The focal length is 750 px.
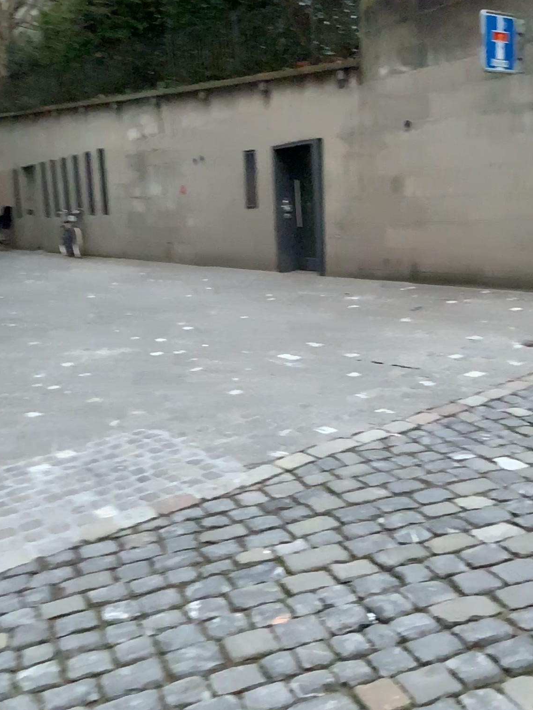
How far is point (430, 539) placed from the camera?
9.22ft

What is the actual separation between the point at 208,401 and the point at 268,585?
7.58 feet

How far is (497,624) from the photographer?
7.38 feet

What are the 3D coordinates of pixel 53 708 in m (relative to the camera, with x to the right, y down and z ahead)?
(-0.59, 0.97, 2.04)

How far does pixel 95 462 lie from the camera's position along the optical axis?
393 cm

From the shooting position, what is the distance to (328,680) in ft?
6.76

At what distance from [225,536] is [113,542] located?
462mm

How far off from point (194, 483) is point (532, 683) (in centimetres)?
190

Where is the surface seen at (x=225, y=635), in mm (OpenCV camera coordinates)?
(-126, 866, 2317)

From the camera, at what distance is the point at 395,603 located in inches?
94.8

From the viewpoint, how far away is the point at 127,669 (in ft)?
7.16

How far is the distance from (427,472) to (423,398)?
1145 mm

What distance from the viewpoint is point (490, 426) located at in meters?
4.02

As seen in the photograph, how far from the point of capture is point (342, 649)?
2198 millimetres

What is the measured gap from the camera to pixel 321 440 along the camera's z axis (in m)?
4.00

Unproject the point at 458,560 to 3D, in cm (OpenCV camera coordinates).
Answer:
(67, 72, 263)
